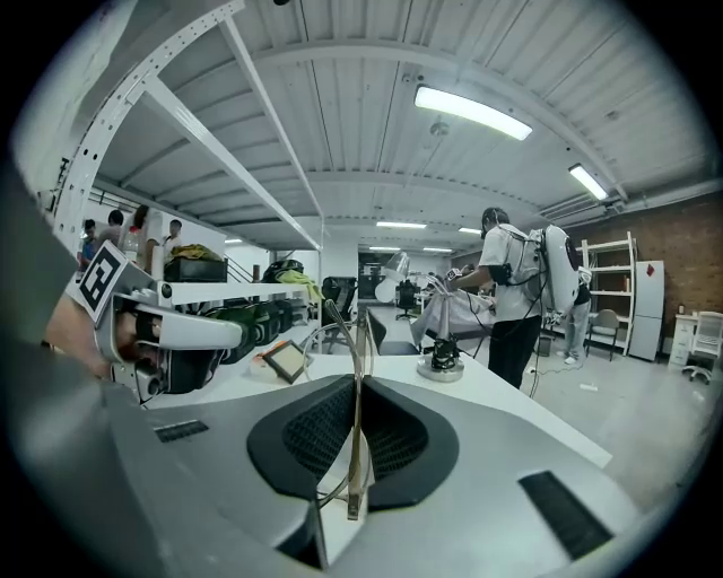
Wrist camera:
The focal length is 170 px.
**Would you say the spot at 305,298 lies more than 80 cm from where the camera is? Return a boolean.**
true

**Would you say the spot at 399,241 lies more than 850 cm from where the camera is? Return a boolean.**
false

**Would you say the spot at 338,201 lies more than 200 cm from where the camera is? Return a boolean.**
true

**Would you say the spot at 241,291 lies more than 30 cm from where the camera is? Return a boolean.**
true

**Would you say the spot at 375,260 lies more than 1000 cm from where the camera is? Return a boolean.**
false

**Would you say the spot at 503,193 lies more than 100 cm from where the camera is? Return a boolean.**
true

